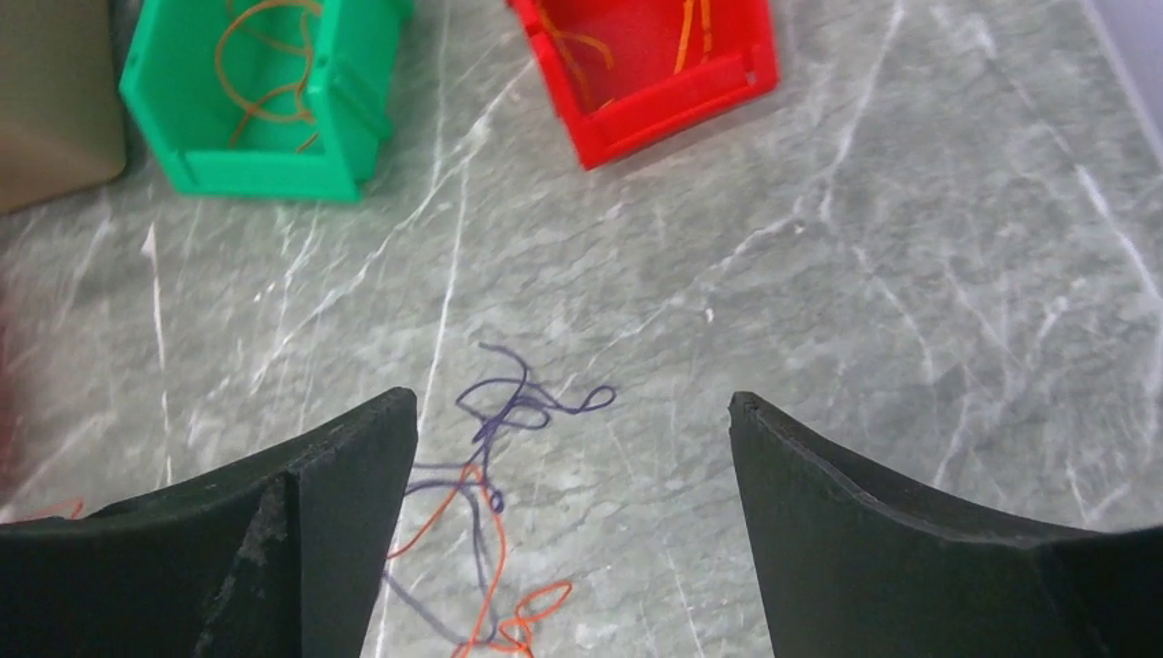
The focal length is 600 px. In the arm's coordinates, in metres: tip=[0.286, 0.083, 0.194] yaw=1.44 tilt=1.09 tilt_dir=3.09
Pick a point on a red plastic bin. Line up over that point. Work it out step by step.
Red plastic bin: pixel (608, 41)
Where the gripper would land: (633, 432)
Error right in the picture ≈ -0.013 m
Error up in the picture ≈ 0.244 m
Picture right, in the arm's axes = (cos(yaw), sin(yaw)) = (cos(1.44), sin(1.44)) = (0.130, 0.991)
Picture up, in the arm's axes = (-sin(yaw), cos(yaw)) = (-0.991, 0.130)
Move = error right × picture right + error up × picture up = -0.013 × (0.130, 0.991) + 0.244 × (-0.991, 0.130) = (-0.243, 0.019) m
New position = tip + move = (0.286, 0.083) + (-0.243, 0.019) = (0.043, 0.102) m
Length of the move = √((-0.243)² + 0.019²) = 0.244 m
Lined up to begin with (within 0.02 m)? 0.244 ≥ 0.02, so no
